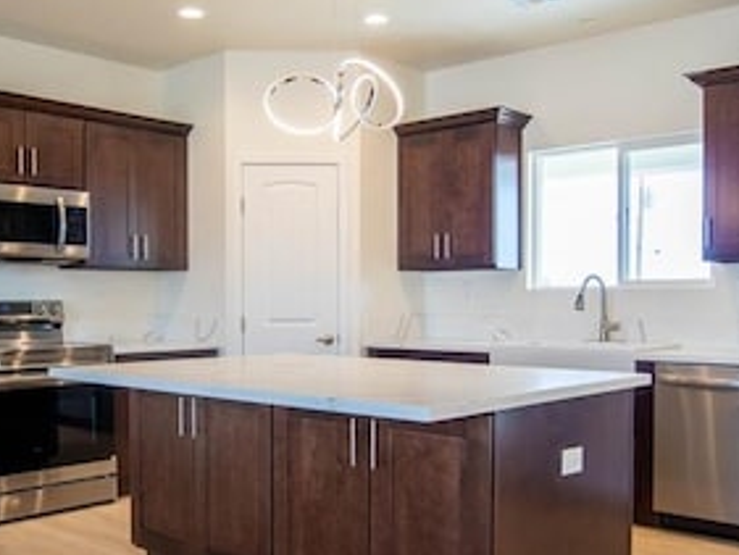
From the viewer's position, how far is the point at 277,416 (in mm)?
3143

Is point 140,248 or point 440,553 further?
point 140,248

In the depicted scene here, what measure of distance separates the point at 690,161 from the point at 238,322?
2.93 meters

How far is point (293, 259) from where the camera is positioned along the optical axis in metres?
5.78

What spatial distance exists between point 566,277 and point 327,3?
226 centimetres

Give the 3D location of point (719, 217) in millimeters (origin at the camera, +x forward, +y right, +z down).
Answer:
(4681, 1821, -308)

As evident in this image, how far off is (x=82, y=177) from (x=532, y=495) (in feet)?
12.3

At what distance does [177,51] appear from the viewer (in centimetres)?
580

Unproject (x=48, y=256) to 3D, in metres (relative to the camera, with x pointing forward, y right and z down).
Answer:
(5.20, -1.92, -0.12)

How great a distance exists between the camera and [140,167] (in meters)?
5.72

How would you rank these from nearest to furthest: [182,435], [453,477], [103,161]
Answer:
[453,477] → [182,435] → [103,161]

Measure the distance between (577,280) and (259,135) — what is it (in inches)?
88.9

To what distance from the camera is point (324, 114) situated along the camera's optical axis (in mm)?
5775

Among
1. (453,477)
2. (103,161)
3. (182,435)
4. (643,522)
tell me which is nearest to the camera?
(453,477)

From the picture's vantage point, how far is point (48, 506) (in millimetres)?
4748

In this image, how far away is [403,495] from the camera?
2.78m

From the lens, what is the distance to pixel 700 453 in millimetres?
4390

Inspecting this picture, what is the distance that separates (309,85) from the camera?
5770mm

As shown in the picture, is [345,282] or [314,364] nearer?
[314,364]

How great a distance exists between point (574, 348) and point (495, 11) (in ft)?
6.32

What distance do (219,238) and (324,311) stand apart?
0.85m

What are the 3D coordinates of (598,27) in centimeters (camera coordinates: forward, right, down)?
(533, 134, -147)

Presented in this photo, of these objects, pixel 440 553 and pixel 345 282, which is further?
pixel 345 282
